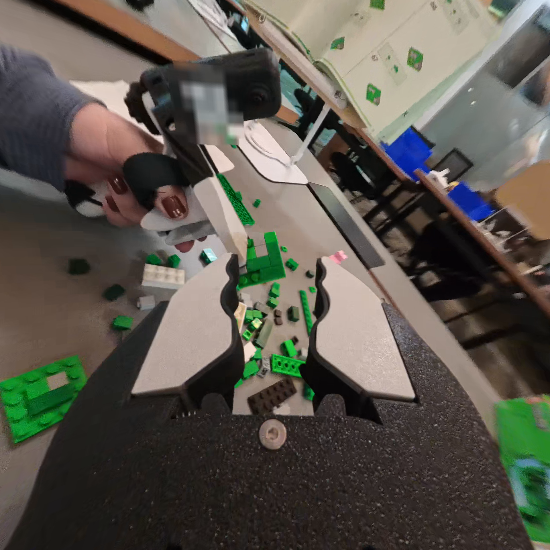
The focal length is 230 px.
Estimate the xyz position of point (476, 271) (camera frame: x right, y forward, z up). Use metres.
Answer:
(1.170, 1.338, 0.022)

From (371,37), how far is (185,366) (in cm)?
48.6

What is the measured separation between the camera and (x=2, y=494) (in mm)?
104

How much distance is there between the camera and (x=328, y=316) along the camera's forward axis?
0.085 m

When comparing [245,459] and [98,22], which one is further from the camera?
[98,22]

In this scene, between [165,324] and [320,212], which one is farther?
[320,212]

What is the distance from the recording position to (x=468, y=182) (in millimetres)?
2985

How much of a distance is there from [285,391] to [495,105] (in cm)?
421.0

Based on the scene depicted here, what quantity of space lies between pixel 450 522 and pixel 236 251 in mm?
131

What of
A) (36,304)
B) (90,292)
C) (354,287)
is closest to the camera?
(354,287)

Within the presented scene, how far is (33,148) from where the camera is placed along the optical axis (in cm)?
15.3

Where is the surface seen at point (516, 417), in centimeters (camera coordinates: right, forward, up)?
(40.6, 38.8, -24.0)

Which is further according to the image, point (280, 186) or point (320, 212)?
point (320, 212)

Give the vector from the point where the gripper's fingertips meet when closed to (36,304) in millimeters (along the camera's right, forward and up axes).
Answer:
(-153, 5, -29)

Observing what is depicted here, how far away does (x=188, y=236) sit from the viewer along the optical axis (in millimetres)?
174

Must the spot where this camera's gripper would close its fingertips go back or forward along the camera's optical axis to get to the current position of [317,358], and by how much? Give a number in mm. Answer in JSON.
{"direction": "back", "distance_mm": 73}

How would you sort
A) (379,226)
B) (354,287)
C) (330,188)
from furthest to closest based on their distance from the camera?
1. (379,226)
2. (330,188)
3. (354,287)

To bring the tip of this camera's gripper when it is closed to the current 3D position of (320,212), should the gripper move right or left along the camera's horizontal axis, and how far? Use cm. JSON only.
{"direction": "right", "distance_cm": 9.8}

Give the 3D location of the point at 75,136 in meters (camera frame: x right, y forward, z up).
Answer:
(-0.130, 0.150, 0.090)

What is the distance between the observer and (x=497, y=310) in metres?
2.829

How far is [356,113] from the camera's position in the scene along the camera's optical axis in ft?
1.252

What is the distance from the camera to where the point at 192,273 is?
228mm

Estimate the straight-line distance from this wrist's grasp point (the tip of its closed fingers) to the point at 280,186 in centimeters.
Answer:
35.5

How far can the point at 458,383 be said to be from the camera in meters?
0.064

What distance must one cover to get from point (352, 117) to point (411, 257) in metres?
1.482

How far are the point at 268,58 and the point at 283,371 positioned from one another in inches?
10.14

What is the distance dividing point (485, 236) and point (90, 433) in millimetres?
1698
